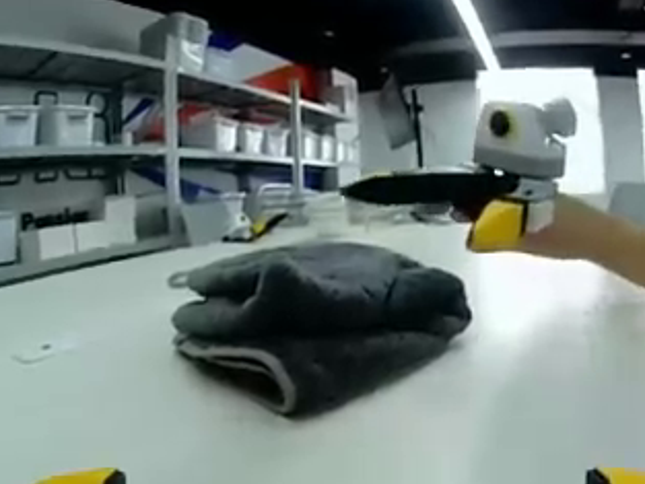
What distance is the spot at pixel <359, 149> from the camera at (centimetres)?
approx. 592.0 cm

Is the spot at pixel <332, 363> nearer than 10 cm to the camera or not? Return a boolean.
false

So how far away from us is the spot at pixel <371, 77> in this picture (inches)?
approx. 234.7 in

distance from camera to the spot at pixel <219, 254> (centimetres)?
approx. 108.9 cm

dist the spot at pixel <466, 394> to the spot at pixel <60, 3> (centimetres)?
approx. 342.1 cm

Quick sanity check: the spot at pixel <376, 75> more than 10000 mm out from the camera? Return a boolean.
false

